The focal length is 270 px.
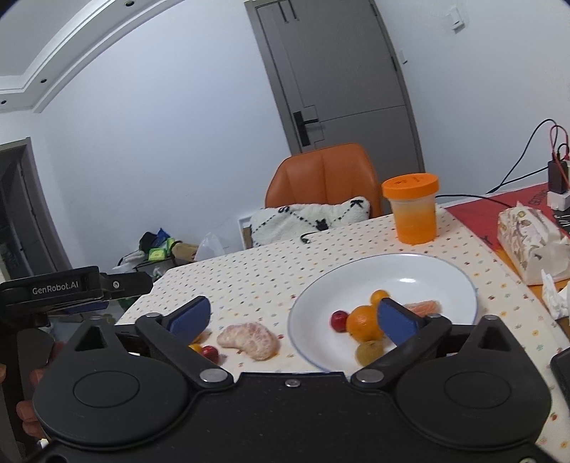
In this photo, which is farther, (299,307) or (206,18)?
(206,18)

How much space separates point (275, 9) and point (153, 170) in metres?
1.491

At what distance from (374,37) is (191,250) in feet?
6.503

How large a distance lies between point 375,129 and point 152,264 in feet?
6.250

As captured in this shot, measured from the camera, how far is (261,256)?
57.9 cm

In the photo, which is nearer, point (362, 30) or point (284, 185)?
point (284, 185)

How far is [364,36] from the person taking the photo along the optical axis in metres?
1.373

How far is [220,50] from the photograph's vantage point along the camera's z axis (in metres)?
1.468

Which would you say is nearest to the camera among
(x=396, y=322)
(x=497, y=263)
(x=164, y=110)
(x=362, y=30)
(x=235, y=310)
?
(x=396, y=322)

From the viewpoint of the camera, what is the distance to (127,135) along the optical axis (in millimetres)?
1698

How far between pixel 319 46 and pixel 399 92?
61.1cm

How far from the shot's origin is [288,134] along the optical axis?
165.9 centimetres

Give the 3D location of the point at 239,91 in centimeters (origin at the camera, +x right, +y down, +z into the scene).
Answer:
(-35.8, -96.7, 157.7)

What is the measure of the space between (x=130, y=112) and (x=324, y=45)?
1.510 m

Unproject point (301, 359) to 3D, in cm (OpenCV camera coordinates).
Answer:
(1.0, 13.5, 27.0)

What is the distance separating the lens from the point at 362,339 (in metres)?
0.241

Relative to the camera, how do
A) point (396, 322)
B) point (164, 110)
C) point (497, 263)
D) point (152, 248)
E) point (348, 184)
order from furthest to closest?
point (152, 248) → point (164, 110) → point (348, 184) → point (497, 263) → point (396, 322)

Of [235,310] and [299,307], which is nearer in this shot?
[299,307]

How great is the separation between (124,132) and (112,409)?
2.269m

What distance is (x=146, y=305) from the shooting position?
0.500 metres

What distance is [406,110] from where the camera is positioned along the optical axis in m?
1.539

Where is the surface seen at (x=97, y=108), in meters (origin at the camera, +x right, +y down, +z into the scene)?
(-1.649, -1.079, 1.608)

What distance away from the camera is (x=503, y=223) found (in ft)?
1.025
